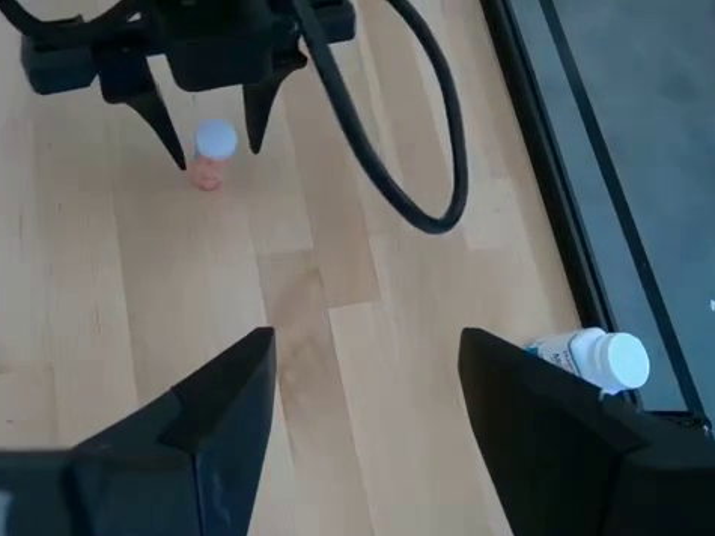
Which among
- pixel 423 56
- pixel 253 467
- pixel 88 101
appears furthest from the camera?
pixel 423 56

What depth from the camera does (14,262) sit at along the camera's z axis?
0.966 feet

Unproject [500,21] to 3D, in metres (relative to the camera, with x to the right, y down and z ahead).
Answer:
(0.146, -0.254, 0.511)

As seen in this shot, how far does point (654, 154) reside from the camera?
215.9 centimetres

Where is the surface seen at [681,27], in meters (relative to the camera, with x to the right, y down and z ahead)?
(1.595, -1.188, 2.514)

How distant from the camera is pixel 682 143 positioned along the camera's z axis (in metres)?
2.26

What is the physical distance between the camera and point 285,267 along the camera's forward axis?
366 mm

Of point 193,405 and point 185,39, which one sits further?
point 185,39

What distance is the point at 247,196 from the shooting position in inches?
14.53

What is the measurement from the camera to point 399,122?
1.459 ft

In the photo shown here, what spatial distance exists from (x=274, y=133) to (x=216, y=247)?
0.11 metres

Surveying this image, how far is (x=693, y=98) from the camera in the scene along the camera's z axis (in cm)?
238.5

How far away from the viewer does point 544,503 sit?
2.96 inches

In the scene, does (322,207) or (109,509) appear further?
(322,207)

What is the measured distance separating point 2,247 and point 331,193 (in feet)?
0.78

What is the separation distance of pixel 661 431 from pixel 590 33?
8.480ft

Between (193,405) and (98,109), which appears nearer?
(193,405)

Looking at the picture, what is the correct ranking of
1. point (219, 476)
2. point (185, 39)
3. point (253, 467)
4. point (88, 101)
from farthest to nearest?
1. point (88, 101)
2. point (185, 39)
3. point (253, 467)
4. point (219, 476)

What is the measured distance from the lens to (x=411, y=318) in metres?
0.40

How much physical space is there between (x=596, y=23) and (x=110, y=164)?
2499mm

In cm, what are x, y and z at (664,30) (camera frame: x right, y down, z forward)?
(147.6, -114.4, 244.6)

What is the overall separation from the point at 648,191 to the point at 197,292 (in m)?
2.19

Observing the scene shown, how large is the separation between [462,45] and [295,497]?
0.45m
